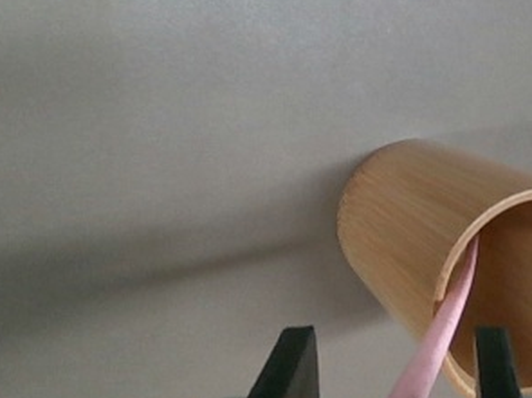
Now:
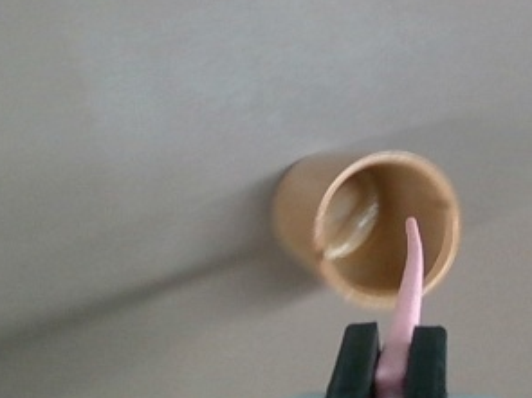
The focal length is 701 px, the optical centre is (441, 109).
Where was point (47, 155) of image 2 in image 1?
[45, 96]
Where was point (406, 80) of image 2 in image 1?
out of view
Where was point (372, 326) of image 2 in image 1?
on the gripper
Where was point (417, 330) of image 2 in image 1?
on the gripper
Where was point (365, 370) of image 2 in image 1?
on the gripper
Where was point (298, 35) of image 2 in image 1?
out of view
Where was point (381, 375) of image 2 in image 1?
on the gripper
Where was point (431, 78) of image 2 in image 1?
out of view
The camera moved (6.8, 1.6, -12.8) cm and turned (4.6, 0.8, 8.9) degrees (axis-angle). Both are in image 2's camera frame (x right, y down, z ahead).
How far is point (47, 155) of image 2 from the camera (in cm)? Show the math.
Same point in image 1: (45, 96)
Lens distortion: small
Corrected for the turn = (45, 96) rotated by (-4.6, -0.8, -8.9) degrees = (37, 215)
Disparity in y = 215 − 155 = 60 px
Pixels from centre = 215 − 109 = 106 px
Depth = (focal length × move down − pixels from centre × move ahead) ÷ disparity = (701 × 1.6 − 106 × (-12.8)) ÷ 60 = (1121.6 − (-1356.8)) ÷ 60 = 2478.4 ÷ 60 = 41.3 cm
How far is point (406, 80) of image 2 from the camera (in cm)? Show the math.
Same point in image 1: out of view, so can't triangulate
Depth by eye ≈ 50.3 cm
